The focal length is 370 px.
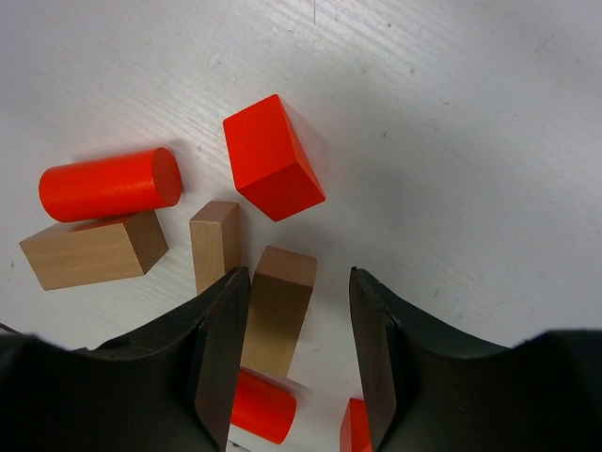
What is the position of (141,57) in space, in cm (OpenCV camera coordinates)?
(-6.1, -6.5, 14.3)

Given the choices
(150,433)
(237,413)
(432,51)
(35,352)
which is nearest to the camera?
(35,352)

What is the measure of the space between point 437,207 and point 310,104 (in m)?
0.07

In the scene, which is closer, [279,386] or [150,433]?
[150,433]

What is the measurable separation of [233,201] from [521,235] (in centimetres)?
12.3

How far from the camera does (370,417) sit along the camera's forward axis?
10.6 cm

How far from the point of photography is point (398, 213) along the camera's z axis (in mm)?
156

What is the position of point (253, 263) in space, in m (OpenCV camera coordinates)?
(-0.020, 0.018, 0.172)

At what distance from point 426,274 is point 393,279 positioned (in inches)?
0.57

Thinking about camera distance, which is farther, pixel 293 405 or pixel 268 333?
pixel 293 405

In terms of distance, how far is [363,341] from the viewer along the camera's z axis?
114mm

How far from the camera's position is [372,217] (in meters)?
0.16

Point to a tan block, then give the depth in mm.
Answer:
(276, 320), 153 mm

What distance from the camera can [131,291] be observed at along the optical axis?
185 millimetres

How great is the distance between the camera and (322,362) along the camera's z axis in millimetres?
190

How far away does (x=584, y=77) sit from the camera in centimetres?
13.1

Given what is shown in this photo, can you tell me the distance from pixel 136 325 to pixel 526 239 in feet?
0.62

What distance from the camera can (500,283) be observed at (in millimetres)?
163
